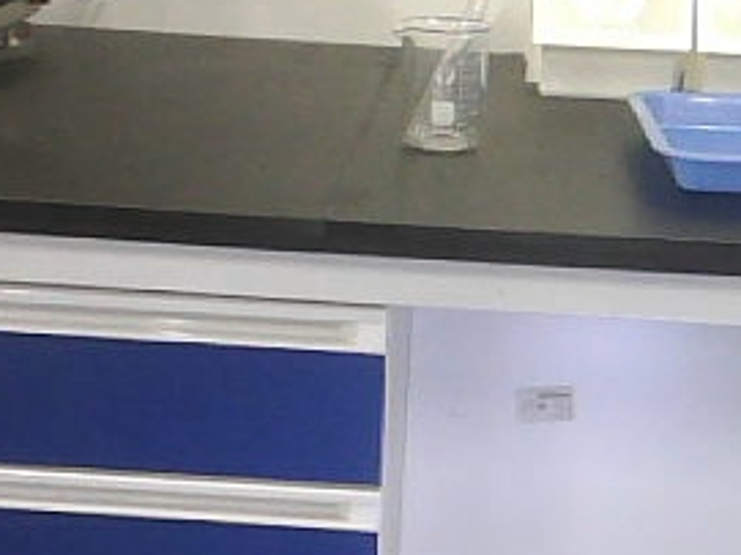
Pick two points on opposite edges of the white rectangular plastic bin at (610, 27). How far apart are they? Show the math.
Actual size ≈ 14.9 cm
Endpoints: (533, 24), (689, 32)
Size in pixels = √((689 − 533)² + (32 − 24)²) = 156 px
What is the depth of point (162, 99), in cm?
123.2
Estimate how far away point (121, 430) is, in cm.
100.1
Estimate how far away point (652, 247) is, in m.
0.899
